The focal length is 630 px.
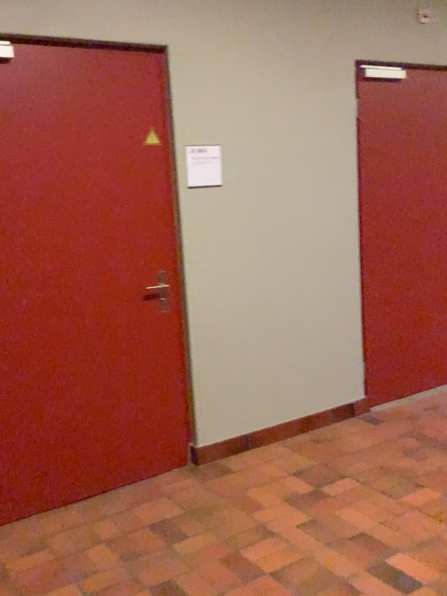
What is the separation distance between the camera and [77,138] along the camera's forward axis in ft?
9.67

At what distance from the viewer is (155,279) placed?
3.27 m

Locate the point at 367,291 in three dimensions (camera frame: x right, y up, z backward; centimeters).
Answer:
(92, 4, -410)

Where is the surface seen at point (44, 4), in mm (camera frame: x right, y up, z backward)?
(-792, 1300, -2765)

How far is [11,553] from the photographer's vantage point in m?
2.65

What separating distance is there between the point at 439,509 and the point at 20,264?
2154mm

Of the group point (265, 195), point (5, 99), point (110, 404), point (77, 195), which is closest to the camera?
point (5, 99)

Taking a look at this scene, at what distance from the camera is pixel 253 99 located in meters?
3.45

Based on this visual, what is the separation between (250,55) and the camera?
3398mm

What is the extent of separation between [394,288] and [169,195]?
70.7 inches

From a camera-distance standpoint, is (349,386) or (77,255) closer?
(77,255)

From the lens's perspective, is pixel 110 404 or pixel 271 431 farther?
pixel 271 431

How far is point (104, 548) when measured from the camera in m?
2.66

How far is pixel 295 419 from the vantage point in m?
3.86

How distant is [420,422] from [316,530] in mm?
1397

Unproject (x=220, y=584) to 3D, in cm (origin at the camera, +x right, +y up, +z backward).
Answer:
(-1, -106, -238)

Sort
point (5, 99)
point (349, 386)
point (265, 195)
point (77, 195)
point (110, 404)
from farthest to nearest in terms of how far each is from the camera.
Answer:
point (349, 386) > point (265, 195) > point (110, 404) > point (77, 195) > point (5, 99)

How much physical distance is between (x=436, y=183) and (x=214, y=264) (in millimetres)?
1892

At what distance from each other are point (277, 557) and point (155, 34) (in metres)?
2.44

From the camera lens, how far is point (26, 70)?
278cm

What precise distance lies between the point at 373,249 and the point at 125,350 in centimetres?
181

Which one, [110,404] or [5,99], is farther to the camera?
[110,404]

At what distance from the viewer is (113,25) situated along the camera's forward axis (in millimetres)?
2958
